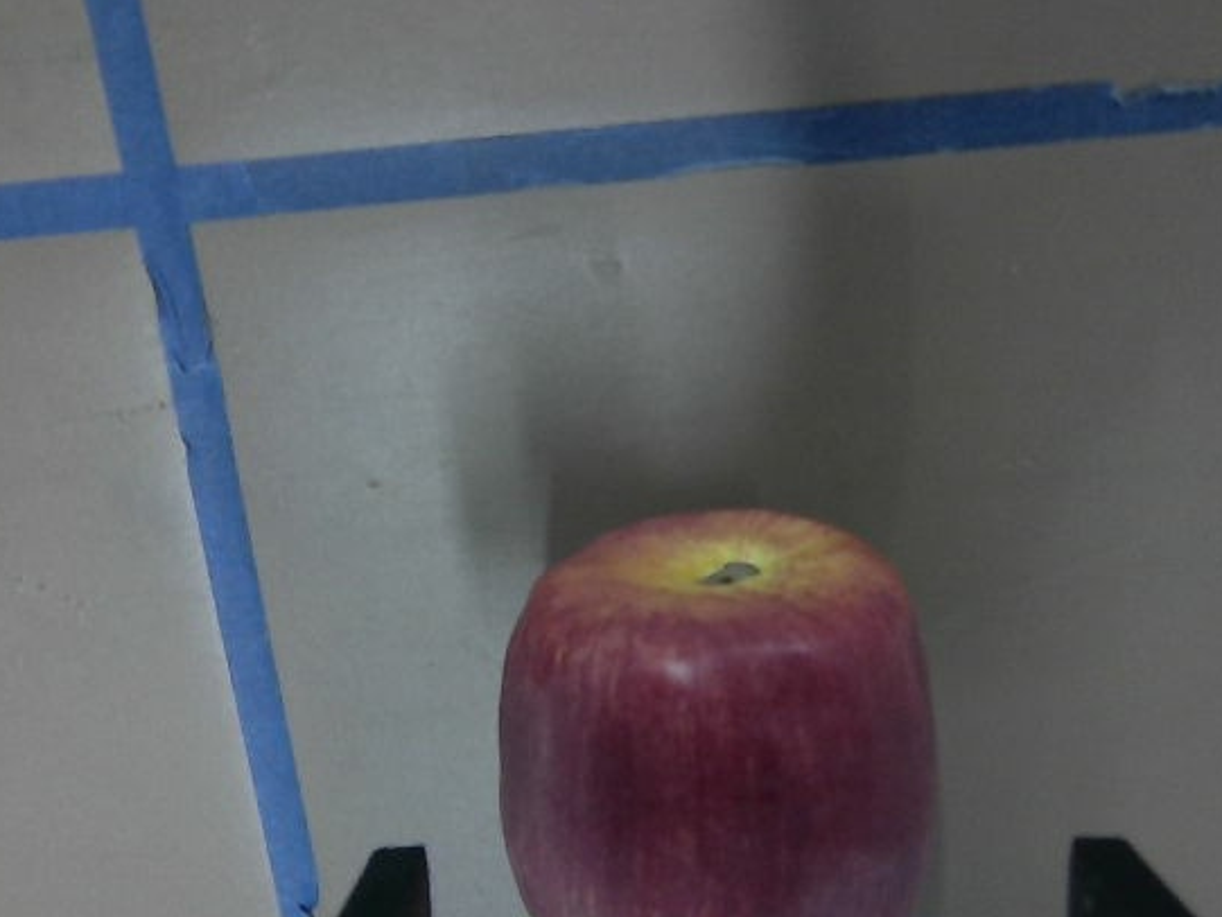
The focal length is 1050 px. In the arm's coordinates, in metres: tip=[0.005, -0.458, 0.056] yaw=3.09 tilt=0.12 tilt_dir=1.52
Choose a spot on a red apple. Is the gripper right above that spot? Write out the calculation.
Red apple: at (714, 757)
Spot straight below the gripper: (742, 865)
Offset right in the image ≈ -0.004 m
Offset up in the image ≈ 0.024 m
Image right, in the arm's axes = (cos(yaw), sin(yaw)) = (cos(3.09), sin(3.09)) = (-0.999, 0.052)
Image up, in the arm's axes = (-sin(yaw), cos(yaw)) = (-0.052, -0.999)
Move = offset right × image right + offset up × image up = -0.004 × (-0.999, 0.052) + 0.024 × (-0.052, -0.999) = (0.003, -0.024) m
New position = tip + move = (0.005, -0.458) + (0.003, -0.024) = (0.008, -0.482) m
Length of the move = √(0.003² + (-0.024)²) = 0.024 m
Lined up (within 0.02 m)? 0.024 ≥ 0.02, so no
